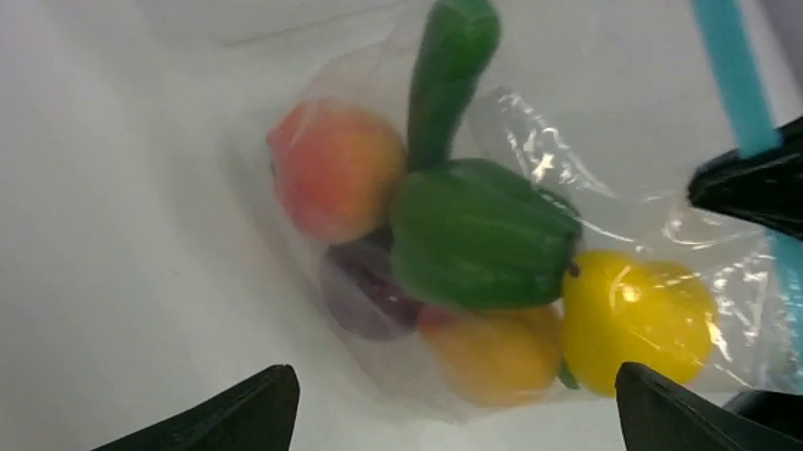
Is the gripper's aim off from the green pepper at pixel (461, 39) by more than 0.8 cm? True or false?
True.

Is the end effector positioned to the left of the bag at pixel (499, 240)? True or false?
True.

Picture the camera frozen in place: which way must the light blue zip strip move to reach the horizontal centre of the image?
left

